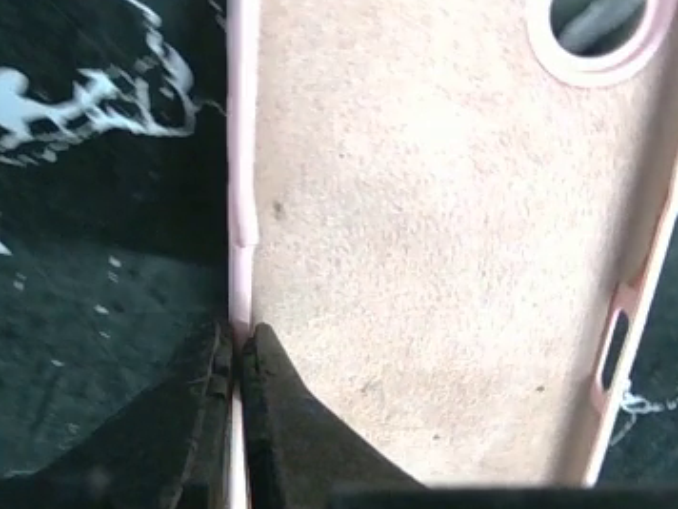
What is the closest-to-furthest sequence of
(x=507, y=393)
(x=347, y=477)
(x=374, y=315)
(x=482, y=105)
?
(x=347, y=477)
(x=482, y=105)
(x=374, y=315)
(x=507, y=393)

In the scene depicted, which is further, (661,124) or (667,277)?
(667,277)

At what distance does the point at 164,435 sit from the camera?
0.089m

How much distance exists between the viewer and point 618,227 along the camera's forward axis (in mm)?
165

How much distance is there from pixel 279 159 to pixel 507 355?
2.76 inches

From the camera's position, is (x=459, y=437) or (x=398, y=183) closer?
(x=398, y=183)

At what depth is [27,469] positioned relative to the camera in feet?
0.615

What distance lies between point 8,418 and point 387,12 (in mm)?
118

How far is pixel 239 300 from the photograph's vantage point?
14.6 cm

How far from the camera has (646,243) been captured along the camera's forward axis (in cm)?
16.8

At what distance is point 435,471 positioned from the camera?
0.646 feet

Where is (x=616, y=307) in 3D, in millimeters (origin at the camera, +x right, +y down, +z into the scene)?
(56, 11, 176)

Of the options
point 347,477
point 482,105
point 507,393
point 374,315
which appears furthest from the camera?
point 507,393

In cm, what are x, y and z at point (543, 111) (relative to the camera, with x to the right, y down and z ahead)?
(3.5, -2.5, 14.8)

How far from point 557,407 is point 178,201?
0.323 ft

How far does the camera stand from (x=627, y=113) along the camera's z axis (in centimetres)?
15.2

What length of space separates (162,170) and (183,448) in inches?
2.82

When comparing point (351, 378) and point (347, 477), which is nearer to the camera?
point (347, 477)

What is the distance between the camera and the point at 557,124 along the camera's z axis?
15.0cm

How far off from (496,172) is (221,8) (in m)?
0.058

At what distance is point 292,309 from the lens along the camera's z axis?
160mm

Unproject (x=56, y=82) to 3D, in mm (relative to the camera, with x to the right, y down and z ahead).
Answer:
(-47, -28, 131)

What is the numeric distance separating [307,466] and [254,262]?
7.4cm
